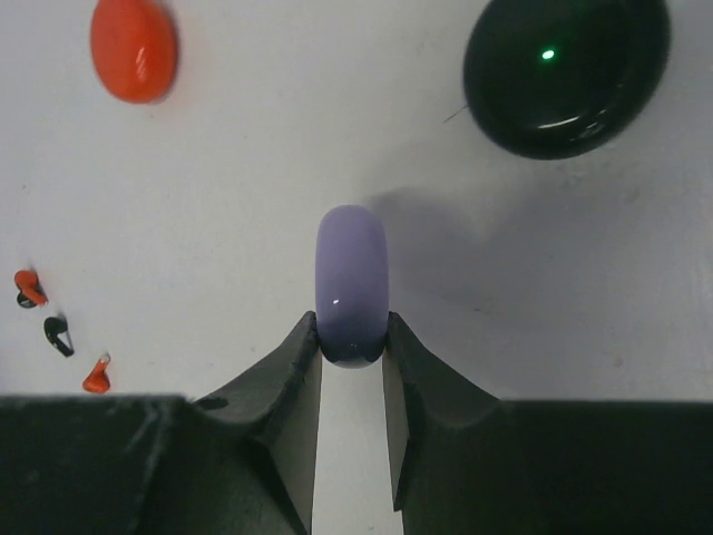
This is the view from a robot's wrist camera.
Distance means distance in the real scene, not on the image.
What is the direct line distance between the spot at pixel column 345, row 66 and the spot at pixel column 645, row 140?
~4.0 inches.

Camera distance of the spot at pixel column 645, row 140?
~4.5 inches.

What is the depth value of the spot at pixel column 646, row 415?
~1.3 inches.

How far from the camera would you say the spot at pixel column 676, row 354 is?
~4.7 inches.

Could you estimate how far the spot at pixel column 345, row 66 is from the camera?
~6.3 inches.

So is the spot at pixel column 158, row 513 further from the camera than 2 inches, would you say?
No.

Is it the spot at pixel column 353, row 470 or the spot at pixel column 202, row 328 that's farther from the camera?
The spot at pixel column 202, row 328.

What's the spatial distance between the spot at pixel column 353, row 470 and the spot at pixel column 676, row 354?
~5.3 inches.

